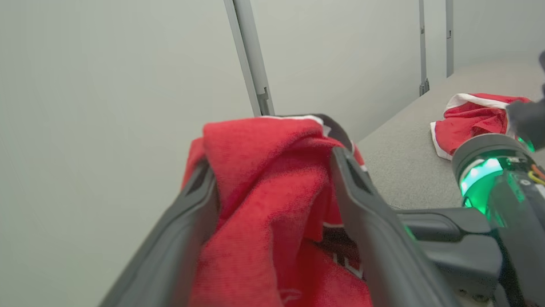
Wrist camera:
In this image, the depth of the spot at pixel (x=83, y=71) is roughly 477 mm.
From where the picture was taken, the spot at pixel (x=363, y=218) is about 74 mm away.
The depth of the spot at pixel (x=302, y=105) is 872 mm.
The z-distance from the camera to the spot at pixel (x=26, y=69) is 426 mm.
